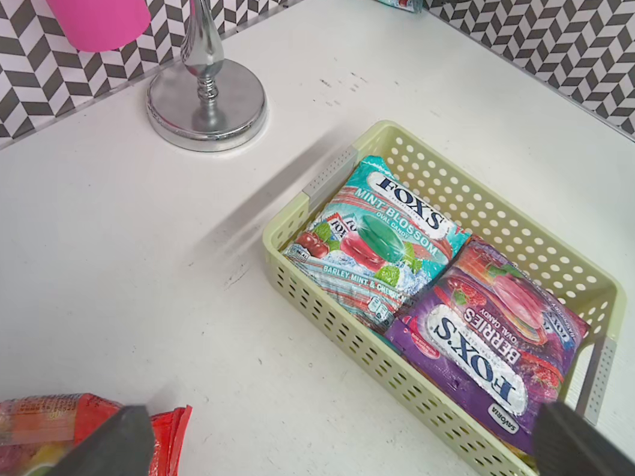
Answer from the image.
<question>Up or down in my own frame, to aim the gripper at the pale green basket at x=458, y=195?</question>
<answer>Down</answer>
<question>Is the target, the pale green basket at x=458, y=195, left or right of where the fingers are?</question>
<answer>Right</answer>
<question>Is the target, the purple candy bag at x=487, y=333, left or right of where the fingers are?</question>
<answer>Right</answer>
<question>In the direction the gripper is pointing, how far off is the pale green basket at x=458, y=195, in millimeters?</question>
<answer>327 millimeters</answer>
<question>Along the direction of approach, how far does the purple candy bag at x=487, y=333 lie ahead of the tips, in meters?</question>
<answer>0.189 meters</answer>
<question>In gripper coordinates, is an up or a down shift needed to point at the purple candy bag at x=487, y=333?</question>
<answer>Down</answer>
